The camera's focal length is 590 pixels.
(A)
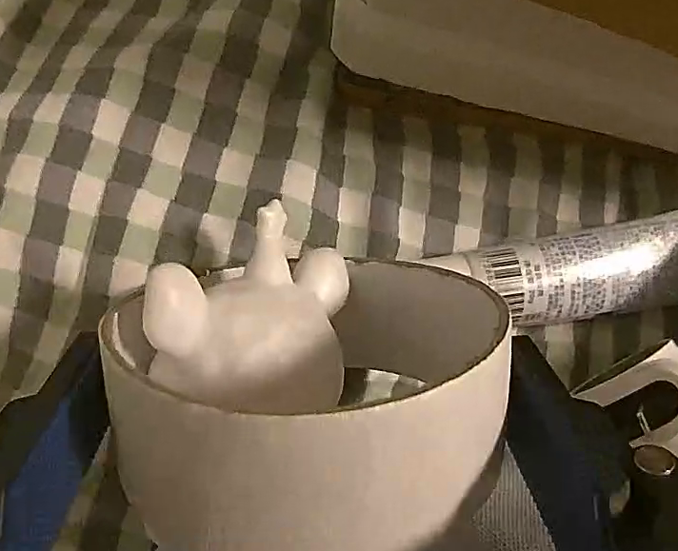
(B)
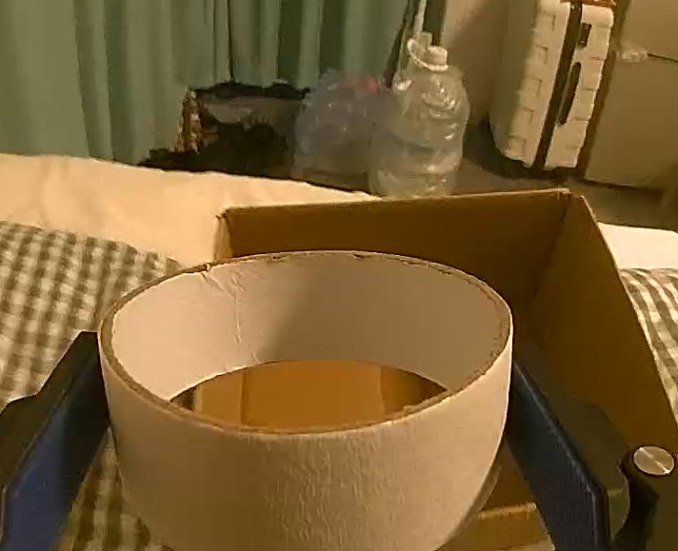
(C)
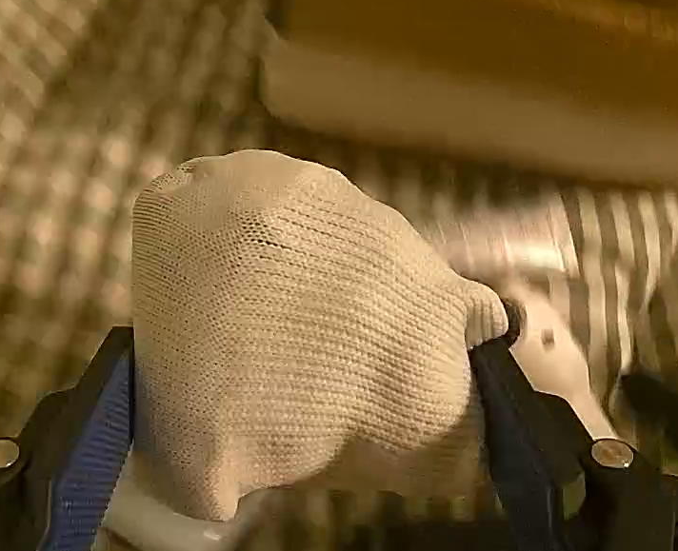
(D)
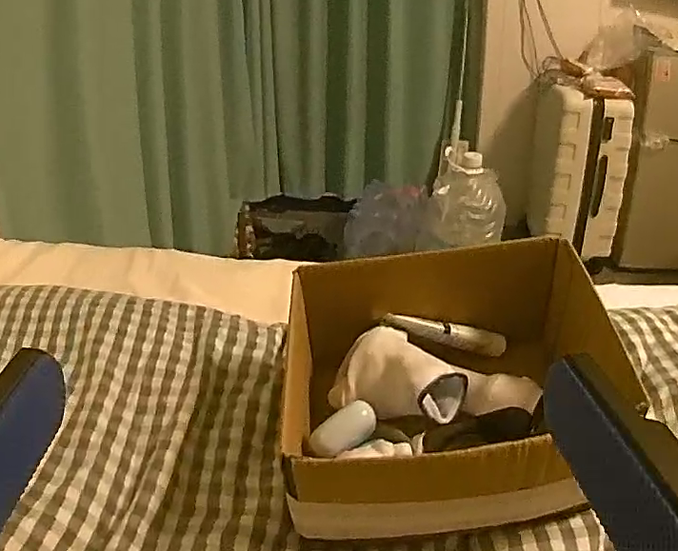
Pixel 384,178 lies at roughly 94.7 inches from the camera.
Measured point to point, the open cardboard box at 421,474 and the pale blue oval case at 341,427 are 3.1 inches apart.
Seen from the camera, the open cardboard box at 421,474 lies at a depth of 12.4 inches.
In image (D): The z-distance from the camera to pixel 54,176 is 41.6 inches.
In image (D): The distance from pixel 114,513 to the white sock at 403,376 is 8.9 inches.
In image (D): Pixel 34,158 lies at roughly 37.7 inches from the camera.
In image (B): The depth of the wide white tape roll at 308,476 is 2.9 inches.
